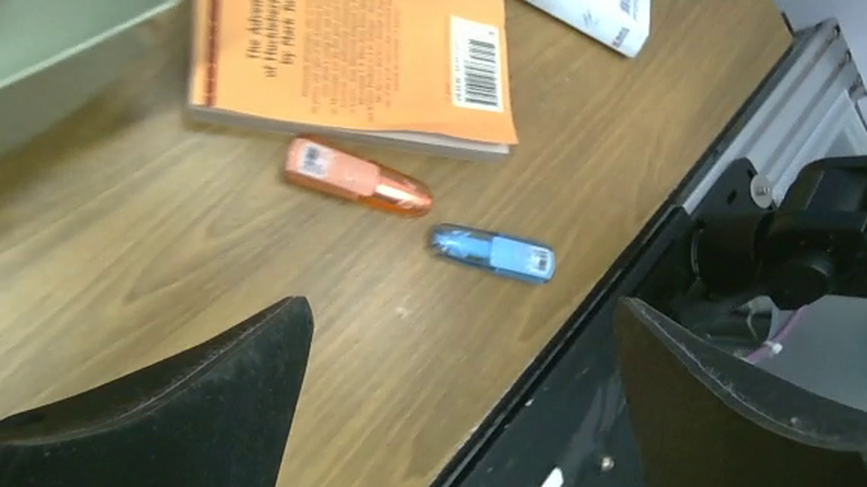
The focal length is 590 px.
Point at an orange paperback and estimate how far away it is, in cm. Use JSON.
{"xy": [323, 36], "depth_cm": 31.0}
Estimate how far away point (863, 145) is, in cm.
62.8
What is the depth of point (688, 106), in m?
0.49
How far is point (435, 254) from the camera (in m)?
0.36
